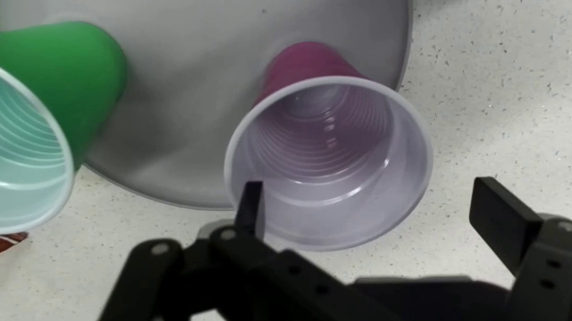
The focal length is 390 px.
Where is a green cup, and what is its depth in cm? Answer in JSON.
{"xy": [39, 74], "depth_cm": 16.2}
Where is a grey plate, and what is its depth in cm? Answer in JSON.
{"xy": [201, 21], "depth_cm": 25.1}
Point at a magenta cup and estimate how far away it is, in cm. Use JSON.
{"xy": [330, 141], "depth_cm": 25.3}
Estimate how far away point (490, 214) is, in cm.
14.5
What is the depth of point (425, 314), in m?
0.083
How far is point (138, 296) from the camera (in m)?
0.087
